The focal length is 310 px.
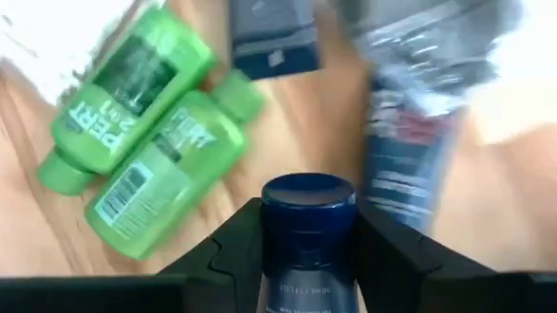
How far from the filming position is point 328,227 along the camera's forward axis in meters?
0.084

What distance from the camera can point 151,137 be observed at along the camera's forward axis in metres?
0.140

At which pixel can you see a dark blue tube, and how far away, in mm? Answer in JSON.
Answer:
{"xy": [307, 261], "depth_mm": 86}

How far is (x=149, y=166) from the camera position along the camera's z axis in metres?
0.139

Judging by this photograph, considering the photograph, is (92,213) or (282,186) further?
(92,213)

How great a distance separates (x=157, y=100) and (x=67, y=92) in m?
0.050

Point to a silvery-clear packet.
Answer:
[417,109]

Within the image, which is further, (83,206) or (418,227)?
(83,206)

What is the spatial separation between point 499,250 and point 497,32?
0.106m

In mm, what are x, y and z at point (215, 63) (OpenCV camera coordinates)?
(-32, -48, 159)

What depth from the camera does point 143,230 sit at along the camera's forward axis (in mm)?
138

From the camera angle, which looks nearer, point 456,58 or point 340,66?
point 456,58

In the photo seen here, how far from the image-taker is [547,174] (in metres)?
0.153

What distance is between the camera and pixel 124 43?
13.8cm

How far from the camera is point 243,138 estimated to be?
0.453ft

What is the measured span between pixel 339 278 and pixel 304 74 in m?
0.105

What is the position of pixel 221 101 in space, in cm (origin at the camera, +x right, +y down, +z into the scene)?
(-2.6, -2.5, 13.9)

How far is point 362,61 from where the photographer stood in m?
0.157

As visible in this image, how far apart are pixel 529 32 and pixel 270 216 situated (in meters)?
0.165

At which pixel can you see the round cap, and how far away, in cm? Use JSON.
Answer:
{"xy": [307, 195], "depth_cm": 9.0}
